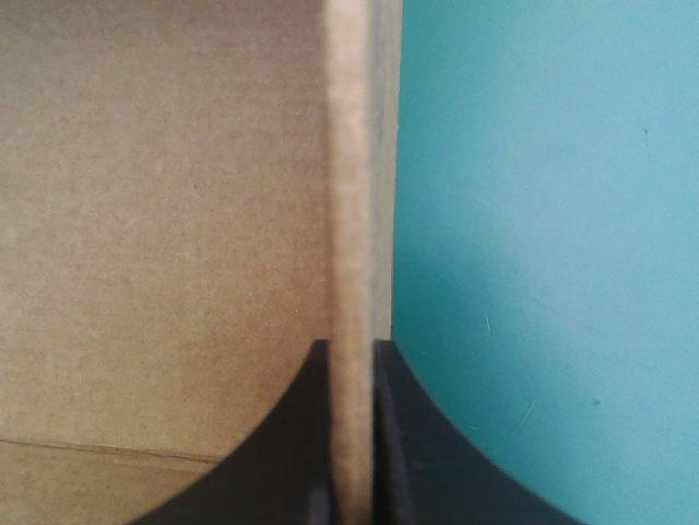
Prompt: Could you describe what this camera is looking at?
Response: It's a close-up of brown cardboard on the left, with its pale, blurry edge running down the middle of the view. A blue-green surface with a few small marks fills the right side. Dark, out-of-focus shapes that look like gripper fingers come in from the bottom.

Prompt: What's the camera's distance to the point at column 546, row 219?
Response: 0.354 m

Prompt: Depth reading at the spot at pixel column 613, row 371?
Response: 0.322 m

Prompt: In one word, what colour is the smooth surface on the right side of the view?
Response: Teal

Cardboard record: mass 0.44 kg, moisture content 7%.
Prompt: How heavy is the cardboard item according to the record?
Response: 0.44 kg

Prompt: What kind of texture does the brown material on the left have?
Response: Fine, speckled cardboard grain

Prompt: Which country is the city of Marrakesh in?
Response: Marrakesh is in Morocco.

